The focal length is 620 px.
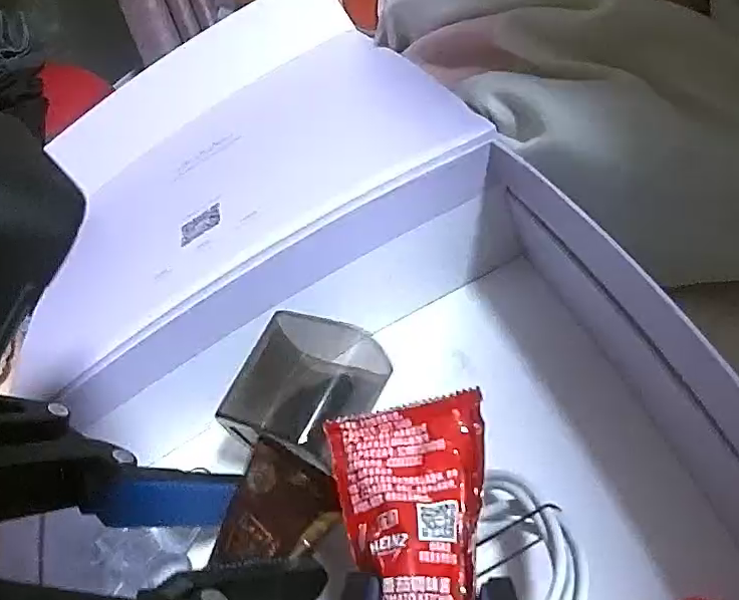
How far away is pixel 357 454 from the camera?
13.4 centimetres

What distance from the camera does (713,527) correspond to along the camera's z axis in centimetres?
13.8

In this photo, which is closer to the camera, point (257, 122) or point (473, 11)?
point (473, 11)

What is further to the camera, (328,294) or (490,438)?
(328,294)

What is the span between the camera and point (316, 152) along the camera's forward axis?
0.245 m

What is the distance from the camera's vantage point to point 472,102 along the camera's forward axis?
8.58 inches

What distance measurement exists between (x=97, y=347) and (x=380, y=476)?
0.138m

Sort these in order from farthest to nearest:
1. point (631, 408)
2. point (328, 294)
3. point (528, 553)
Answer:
point (328, 294)
point (631, 408)
point (528, 553)

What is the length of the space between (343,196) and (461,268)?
0.180 feet

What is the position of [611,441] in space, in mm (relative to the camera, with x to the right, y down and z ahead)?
(72, 40, 169)

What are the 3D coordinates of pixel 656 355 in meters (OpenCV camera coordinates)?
(0.074, 0.012, 0.147)

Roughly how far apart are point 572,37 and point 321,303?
0.439 feet

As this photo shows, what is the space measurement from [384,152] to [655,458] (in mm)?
138

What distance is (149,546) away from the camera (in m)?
0.201

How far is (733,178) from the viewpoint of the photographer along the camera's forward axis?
16.7 centimetres

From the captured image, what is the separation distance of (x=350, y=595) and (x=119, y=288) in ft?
0.598

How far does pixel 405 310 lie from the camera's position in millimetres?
238

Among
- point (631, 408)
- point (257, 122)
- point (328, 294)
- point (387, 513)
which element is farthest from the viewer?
point (257, 122)

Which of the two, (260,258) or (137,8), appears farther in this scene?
(137,8)

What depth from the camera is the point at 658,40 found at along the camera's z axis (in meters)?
0.184

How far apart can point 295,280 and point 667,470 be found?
0.137 m

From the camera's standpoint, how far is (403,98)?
24.9 centimetres

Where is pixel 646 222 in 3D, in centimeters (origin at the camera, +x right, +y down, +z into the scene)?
(8.5, -2.7, 18.0)
